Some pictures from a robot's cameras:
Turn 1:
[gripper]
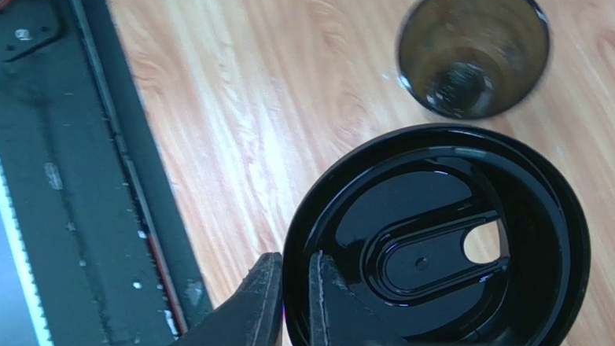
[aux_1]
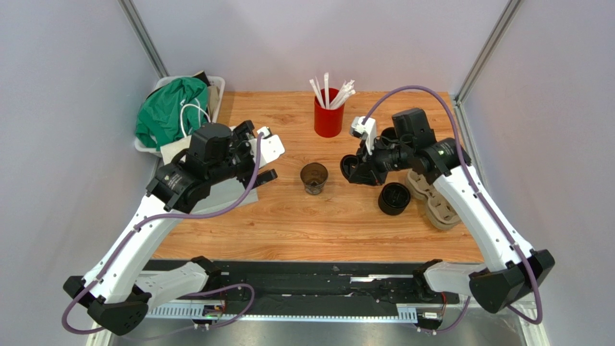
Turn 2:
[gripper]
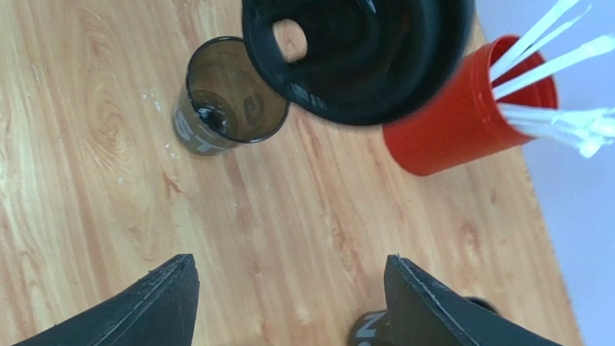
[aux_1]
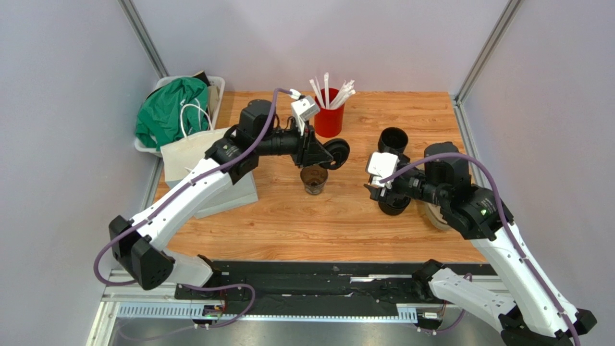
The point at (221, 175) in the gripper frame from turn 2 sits 48.2 cm from the camera.
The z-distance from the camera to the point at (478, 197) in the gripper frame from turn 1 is 15.2 cm.
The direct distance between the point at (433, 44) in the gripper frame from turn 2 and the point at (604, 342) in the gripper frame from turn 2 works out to 67.8 cm.
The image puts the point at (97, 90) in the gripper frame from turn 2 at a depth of 44.1 cm.
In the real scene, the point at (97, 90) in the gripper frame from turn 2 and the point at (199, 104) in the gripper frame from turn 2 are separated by 9.0 cm, point to point.
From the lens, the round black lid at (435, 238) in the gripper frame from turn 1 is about 15.3 cm away.
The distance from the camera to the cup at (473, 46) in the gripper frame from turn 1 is 39.3 cm.
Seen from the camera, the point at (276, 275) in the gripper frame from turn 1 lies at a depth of 12.2 cm.
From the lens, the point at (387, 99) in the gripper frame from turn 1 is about 41.2 cm away.
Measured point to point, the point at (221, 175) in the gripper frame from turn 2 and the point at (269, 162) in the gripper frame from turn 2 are 5.2 cm apart.
